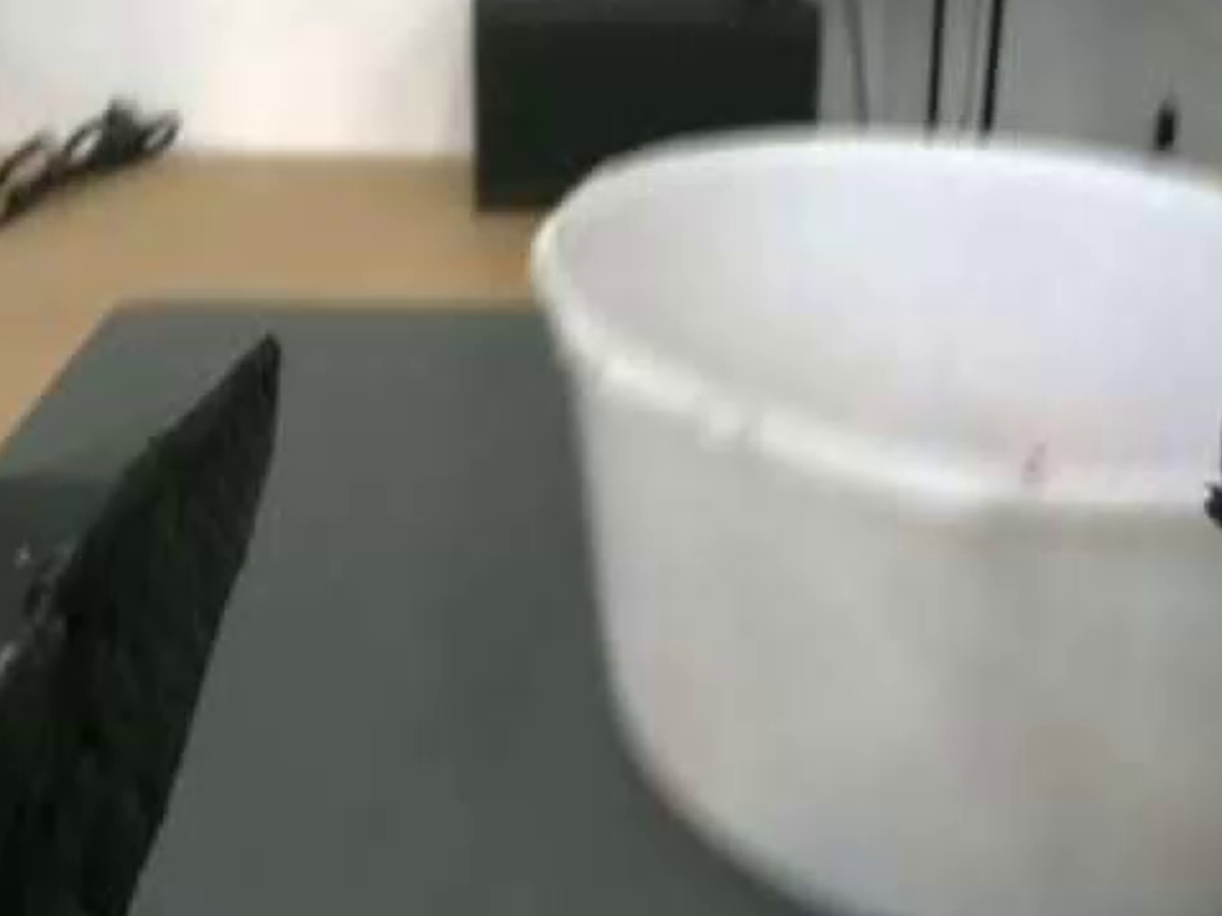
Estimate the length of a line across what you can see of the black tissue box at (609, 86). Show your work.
Actual span ≈ 19.2 cm
Edge pixels: (475, 86), (817, 86)
Span in the image = 817 - 475 = 342 px
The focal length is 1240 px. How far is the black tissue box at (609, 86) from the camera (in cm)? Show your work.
Distance = focal length × actual span / span in the image = 1240 × 19.2 / 342 = 69.6 cm
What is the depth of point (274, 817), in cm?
29.2
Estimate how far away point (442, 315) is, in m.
0.572
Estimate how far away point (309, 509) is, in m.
0.416
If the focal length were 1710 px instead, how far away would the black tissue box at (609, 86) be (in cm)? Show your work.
Distance = focal length × actual span / span in the image = 1710 × 19.2 / 342 = 96.0 cm
